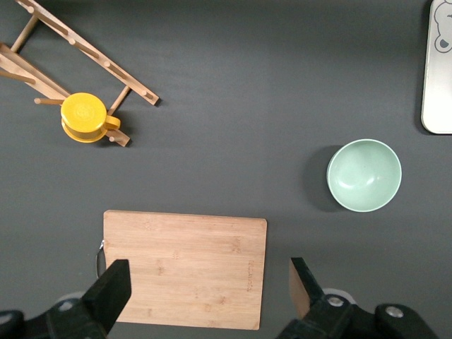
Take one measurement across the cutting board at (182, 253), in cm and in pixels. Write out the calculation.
Real size: about 23.9 cm
Edge pixels: (179, 324), (185, 214)
Size in pixels = sqrt((185 - 179)^2 + (324 - 214)^2) = 110 px
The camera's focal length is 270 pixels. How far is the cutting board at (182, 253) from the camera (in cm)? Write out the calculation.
Distance = focal length * real size / size in pixels = 270 * 23.9 / 110 = 58.7 cm
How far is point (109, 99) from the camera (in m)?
0.542
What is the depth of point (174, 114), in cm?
54.4
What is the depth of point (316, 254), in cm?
56.9
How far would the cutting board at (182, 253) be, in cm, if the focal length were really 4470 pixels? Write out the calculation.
Distance = focal length * real size / size in pixels = 4470 * 23.9 / 110 = 971.2 cm
